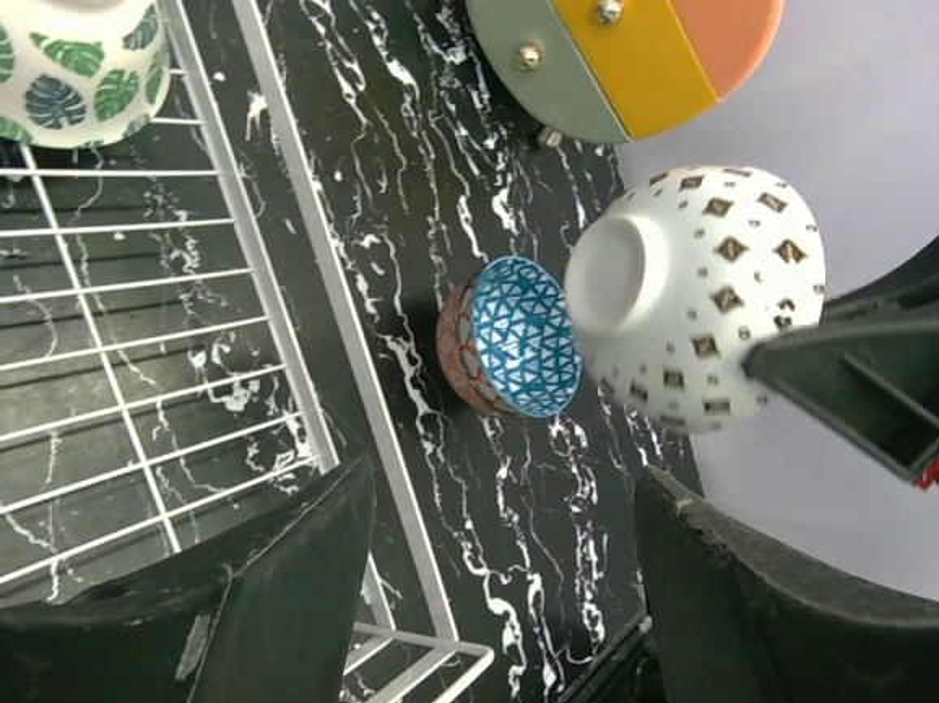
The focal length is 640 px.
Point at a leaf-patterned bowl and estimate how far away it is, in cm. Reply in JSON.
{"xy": [85, 64], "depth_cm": 24.9}
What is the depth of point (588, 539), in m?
0.594
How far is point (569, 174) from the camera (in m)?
0.657
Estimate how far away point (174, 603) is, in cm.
6.8
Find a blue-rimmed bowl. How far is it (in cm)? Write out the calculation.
Location: (522, 361)
Edges: (494, 261), (536, 416)
Apparent span = √((536 − 494)² + (416 − 261)²) = 161 px
Physical span ≈ 11.4 cm
Distance from the camera = focal length × physical span / apparent span = 640 × 11.4 / 161 = 45.3 cm
